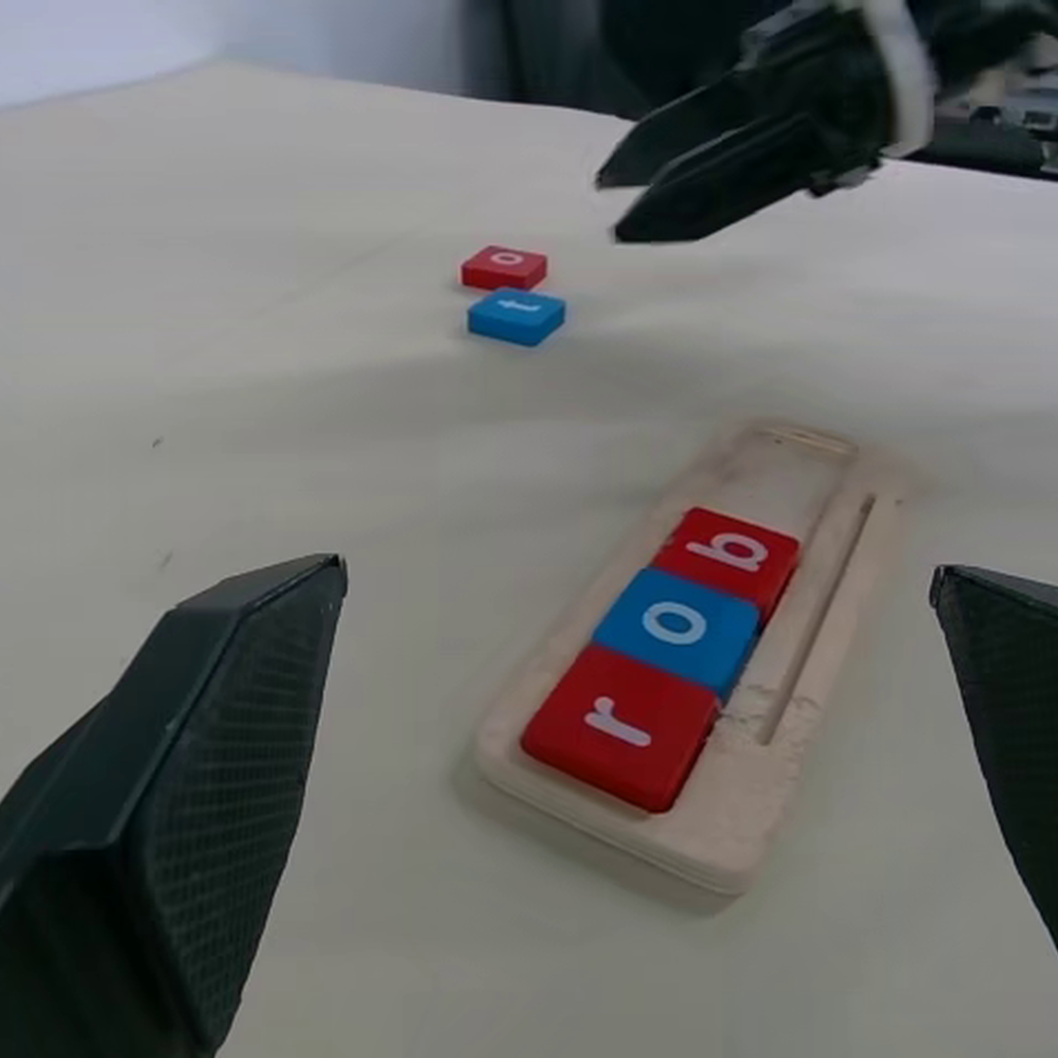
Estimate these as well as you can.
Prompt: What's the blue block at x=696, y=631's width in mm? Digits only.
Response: 31

